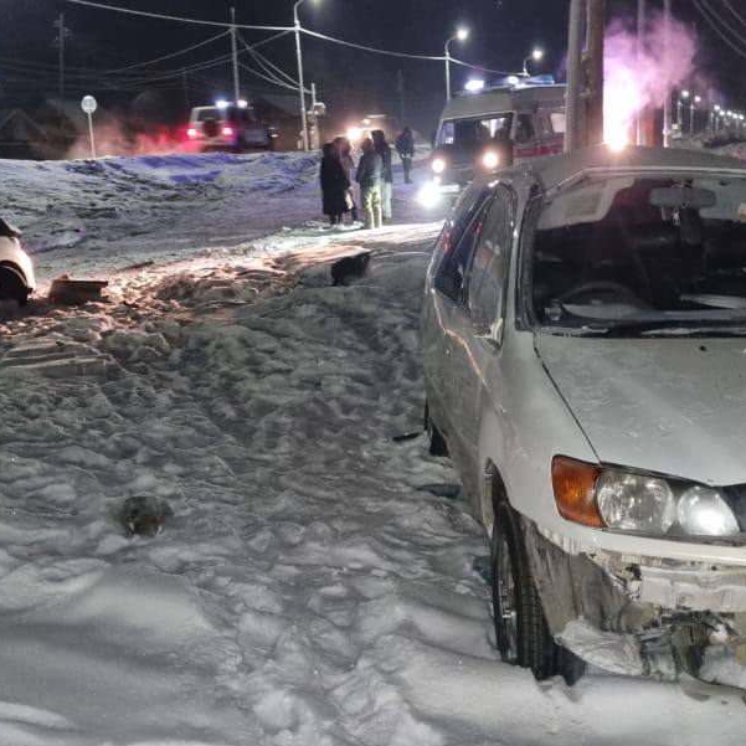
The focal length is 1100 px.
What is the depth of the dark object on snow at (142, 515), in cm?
526.6
